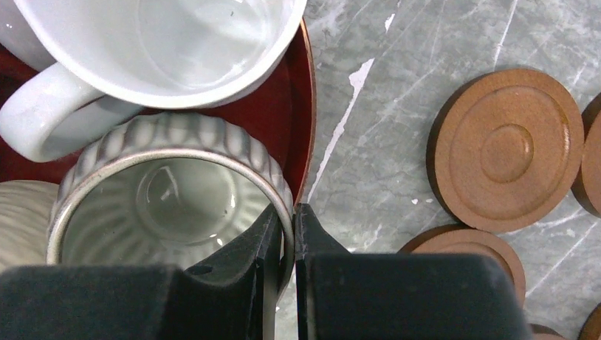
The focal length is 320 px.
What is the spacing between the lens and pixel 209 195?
17.4 centimetres

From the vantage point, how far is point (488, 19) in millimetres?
203

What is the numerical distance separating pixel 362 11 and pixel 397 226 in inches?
5.52

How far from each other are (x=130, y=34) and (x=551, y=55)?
0.836 ft

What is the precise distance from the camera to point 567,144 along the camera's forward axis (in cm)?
21.5

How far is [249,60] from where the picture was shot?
17.7 cm

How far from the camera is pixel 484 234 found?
0.219 meters

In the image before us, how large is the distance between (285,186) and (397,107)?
10.9cm

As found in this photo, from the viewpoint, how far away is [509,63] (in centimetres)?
21.0

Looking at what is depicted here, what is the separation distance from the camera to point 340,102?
0.655ft

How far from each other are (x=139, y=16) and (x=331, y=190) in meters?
0.142

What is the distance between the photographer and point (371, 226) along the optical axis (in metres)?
0.218

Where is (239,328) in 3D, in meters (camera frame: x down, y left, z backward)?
(0.032, 0.012, -0.064)

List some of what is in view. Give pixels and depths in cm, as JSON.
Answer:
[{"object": "grey-and-white striped cup", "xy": [171, 200], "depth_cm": 16.9}, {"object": "dark-red tray", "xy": [292, 104], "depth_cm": 19.1}, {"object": "coasters", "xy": [506, 150], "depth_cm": 21.5}]

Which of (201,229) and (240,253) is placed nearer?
(240,253)

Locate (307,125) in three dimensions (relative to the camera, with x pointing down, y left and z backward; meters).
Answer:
(-0.025, -0.004, -0.175)

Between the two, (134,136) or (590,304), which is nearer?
(134,136)

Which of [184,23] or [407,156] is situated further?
[407,156]
